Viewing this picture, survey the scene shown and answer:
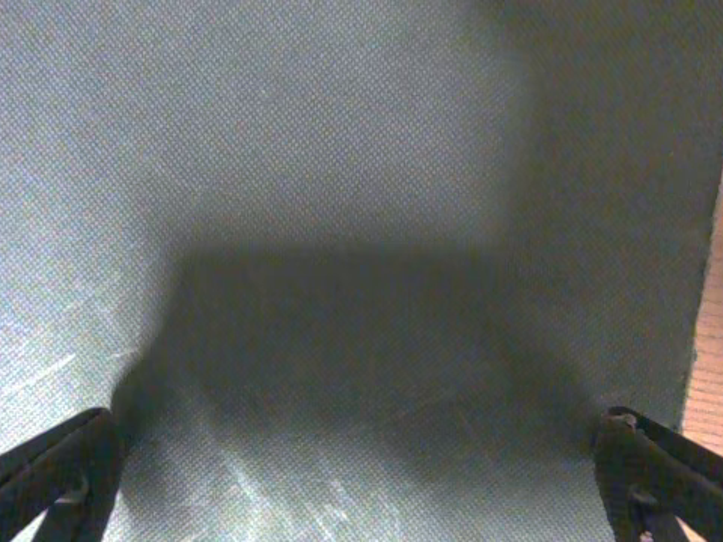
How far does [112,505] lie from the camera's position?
0.299ft

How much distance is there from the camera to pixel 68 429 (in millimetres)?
81

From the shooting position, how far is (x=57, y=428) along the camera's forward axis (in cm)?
8.0

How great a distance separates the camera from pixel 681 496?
73 mm

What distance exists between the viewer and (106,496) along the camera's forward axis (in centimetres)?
9.0

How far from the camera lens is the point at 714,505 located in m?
0.067

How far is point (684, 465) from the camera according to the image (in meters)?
0.074

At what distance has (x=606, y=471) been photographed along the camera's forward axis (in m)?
0.094

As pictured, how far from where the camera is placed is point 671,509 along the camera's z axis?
77 mm
